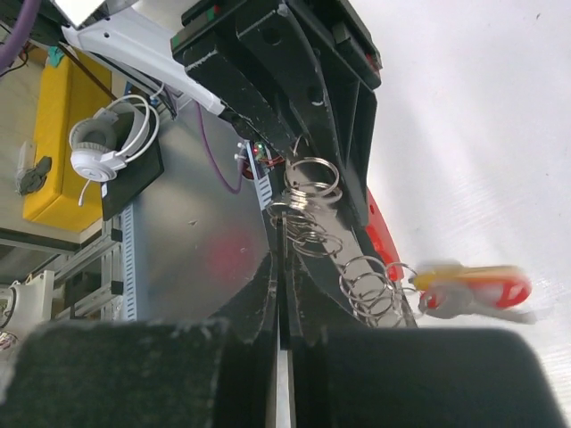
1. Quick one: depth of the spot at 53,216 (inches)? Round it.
89 inches.
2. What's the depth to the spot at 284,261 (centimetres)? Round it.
The depth is 13 centimetres.
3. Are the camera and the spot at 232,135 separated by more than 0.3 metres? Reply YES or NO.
YES
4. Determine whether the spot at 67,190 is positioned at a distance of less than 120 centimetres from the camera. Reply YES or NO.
NO
